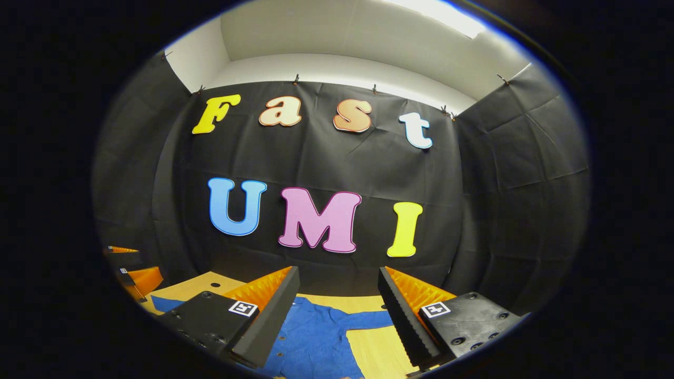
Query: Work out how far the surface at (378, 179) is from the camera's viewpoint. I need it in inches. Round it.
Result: 34 inches.
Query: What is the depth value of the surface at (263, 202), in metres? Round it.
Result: 0.79 metres.
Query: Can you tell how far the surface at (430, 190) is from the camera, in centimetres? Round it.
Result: 89 centimetres.
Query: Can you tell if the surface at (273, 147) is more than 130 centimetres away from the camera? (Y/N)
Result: N.
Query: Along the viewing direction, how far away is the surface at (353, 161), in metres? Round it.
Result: 0.88 metres.
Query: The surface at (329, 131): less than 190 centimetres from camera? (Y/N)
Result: Y.
